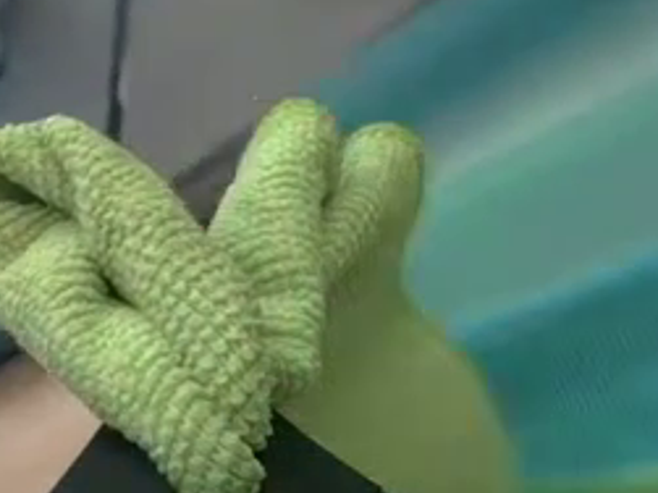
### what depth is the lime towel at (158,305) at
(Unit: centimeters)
It's roughly 9.0cm from the lens.

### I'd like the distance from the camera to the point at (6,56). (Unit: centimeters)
Close to 328.2cm.

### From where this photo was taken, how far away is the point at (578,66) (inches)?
12.3in from the camera.

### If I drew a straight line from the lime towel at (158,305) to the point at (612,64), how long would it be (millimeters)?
approx 256mm

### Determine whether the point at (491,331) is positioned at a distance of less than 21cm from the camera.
no

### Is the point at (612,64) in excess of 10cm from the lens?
yes

